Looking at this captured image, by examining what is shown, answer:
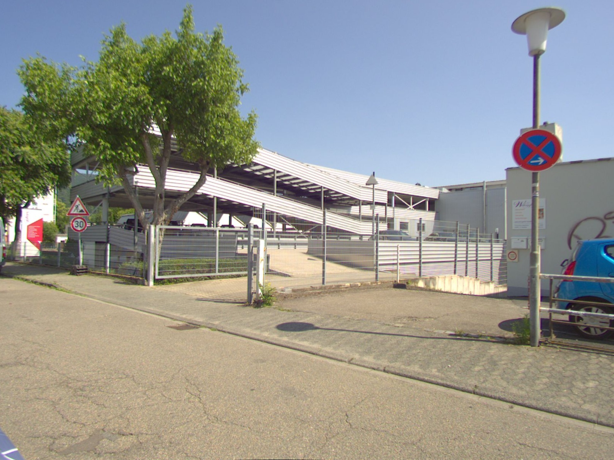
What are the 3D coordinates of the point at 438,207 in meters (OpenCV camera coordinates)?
(18.04, -2.96, 53.80)

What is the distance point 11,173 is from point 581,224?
3396 cm

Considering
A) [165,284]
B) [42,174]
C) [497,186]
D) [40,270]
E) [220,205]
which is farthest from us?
[497,186]

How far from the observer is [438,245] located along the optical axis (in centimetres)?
1461

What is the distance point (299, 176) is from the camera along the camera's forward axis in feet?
96.1

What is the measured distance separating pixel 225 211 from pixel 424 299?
69.6ft

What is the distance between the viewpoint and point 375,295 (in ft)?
34.1

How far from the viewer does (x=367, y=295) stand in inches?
405

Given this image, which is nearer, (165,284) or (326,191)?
(165,284)

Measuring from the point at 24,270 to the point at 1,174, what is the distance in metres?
14.8

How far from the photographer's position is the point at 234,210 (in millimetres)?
27650

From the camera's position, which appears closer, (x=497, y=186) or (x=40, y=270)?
(x=40, y=270)

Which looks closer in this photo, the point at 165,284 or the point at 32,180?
the point at 165,284

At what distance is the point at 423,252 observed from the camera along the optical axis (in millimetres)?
13926

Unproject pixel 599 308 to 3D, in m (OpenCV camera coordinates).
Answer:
(3.95, 1.03, 5.46)

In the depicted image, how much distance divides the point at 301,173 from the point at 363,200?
26.0 ft

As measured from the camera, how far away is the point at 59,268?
16658mm

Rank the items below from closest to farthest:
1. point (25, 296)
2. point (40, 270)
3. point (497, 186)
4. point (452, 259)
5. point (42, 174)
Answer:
point (25, 296) < point (452, 259) < point (40, 270) < point (42, 174) < point (497, 186)

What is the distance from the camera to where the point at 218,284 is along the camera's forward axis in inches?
497

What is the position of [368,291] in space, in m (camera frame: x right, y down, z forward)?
(1.77, 1.70, 11.12)

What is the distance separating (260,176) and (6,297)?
72.5 feet

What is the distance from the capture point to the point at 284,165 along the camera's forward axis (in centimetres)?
2828

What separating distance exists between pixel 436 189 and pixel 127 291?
52974 mm
